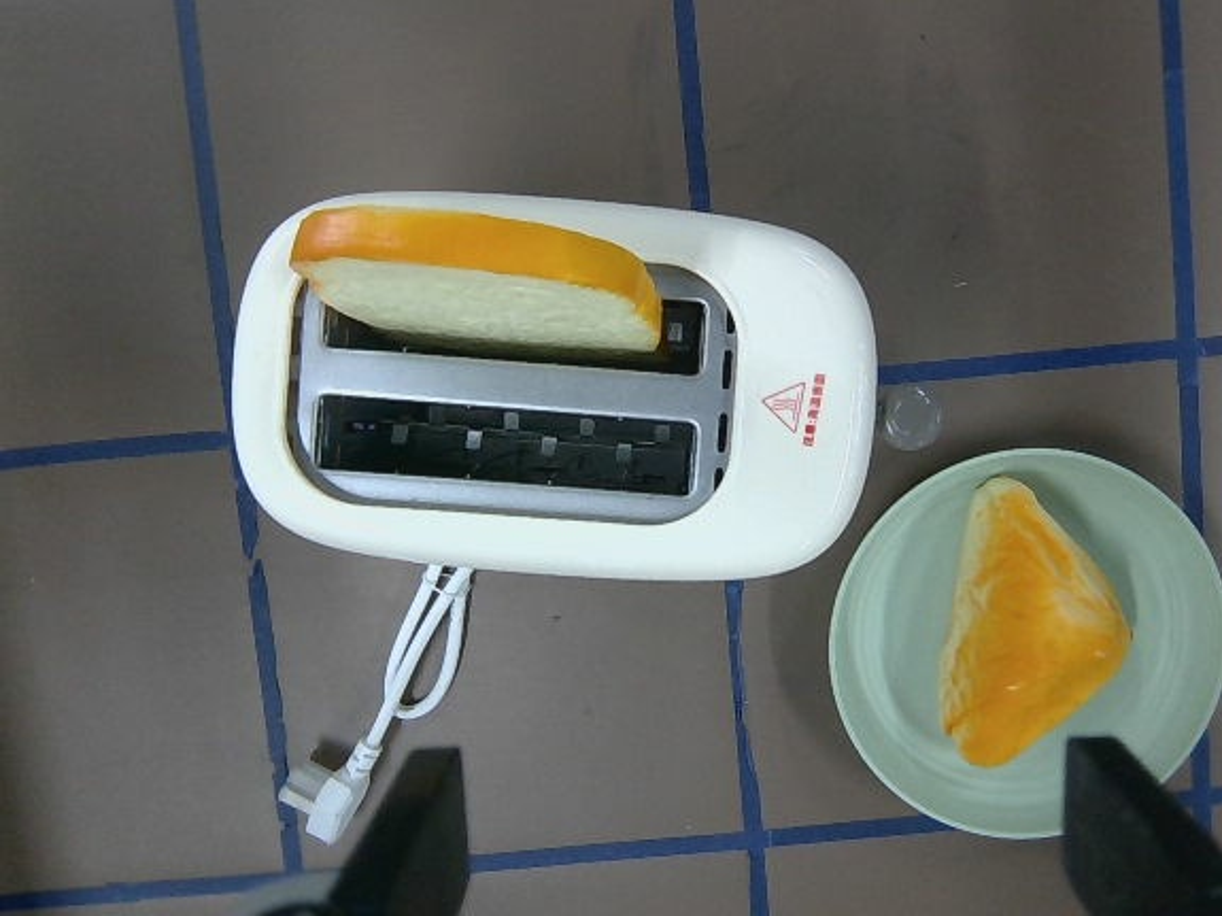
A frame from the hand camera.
Query: What would you say the width of the toaster is (inches)? Number only.
Result: 5.0
Query: What is the real-world size of the toaster at its longest (inches)? Number only.
Result: 8.6
Query: Can you tell how far the toaster is from the camera (inches)? Number only.
Result: 13.3
